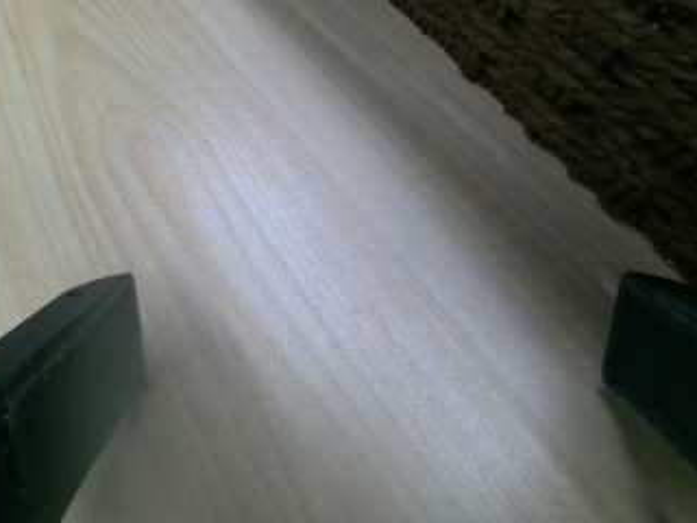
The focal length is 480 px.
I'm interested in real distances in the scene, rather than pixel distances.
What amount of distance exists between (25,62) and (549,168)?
149mm

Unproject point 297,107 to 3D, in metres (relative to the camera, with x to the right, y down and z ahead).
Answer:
(-0.014, -0.041, 0.127)

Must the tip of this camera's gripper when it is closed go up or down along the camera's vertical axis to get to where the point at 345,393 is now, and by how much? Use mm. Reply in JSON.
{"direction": "down", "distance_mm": 20}

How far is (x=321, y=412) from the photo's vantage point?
0.303 ft

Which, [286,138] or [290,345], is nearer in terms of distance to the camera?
[290,345]

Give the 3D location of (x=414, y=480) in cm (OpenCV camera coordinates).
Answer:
(1.2, 4.0, 8.8)

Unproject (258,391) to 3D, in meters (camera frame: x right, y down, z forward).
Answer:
(-0.018, 0.026, 0.094)

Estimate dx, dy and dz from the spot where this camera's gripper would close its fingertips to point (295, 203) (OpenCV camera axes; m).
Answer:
(-0.017, -0.020, 0.001)

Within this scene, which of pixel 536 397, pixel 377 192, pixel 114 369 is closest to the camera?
pixel 114 369

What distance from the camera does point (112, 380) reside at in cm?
7.3

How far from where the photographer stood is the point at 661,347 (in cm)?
7.4

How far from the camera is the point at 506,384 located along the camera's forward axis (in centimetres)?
9.6

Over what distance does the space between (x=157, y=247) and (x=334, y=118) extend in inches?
2.20

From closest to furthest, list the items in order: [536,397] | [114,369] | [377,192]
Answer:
[114,369] < [536,397] < [377,192]

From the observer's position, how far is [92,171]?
0.383 feet

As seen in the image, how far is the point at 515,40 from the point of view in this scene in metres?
0.11

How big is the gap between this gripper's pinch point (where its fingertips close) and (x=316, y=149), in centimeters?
3.8

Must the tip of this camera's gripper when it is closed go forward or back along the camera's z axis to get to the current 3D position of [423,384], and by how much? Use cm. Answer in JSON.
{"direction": "back", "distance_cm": 1.7}

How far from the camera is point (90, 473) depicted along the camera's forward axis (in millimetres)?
86

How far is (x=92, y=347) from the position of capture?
2.69 inches

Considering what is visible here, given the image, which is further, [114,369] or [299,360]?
[299,360]

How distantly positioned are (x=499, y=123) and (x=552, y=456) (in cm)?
8.1

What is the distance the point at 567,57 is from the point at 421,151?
37 millimetres

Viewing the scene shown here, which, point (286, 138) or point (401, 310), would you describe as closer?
point (401, 310)

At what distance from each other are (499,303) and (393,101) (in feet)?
0.20

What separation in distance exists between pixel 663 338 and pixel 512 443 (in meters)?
0.03

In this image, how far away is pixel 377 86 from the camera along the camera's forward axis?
0.429ft
